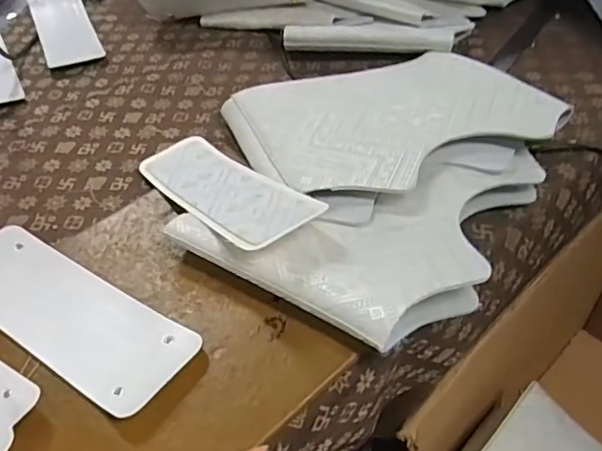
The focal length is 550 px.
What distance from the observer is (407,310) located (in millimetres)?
423

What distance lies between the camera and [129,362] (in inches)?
17.33

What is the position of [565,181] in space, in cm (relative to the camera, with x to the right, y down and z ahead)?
(27.7, -4.6, 57.3)

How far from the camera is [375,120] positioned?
604mm

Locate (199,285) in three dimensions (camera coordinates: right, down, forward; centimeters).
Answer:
(-9.2, 5.5, 49.8)

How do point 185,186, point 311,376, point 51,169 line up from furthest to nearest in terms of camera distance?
point 51,169 > point 185,186 > point 311,376

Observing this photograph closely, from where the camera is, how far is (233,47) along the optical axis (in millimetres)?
839

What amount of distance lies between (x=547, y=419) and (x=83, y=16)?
3.287ft

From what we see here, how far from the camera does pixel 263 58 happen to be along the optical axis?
0.810 m

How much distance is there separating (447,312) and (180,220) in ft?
0.828

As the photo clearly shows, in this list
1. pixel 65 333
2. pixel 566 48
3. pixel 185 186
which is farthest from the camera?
pixel 566 48

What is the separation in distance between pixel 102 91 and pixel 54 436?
522 millimetres

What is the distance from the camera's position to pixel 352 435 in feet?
1.606

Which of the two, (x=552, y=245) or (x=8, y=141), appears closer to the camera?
(x=552, y=245)

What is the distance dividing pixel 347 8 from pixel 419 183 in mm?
452

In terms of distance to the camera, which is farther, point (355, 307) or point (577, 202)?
point (577, 202)

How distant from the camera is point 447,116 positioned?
0.590m

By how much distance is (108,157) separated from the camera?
666 mm

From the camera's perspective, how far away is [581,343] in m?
1.190

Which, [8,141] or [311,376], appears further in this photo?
[8,141]

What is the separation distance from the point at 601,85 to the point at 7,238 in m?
0.715

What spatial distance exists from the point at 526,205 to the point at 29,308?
0.482 m

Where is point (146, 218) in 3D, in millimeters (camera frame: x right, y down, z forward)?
(-162, -7, 572)
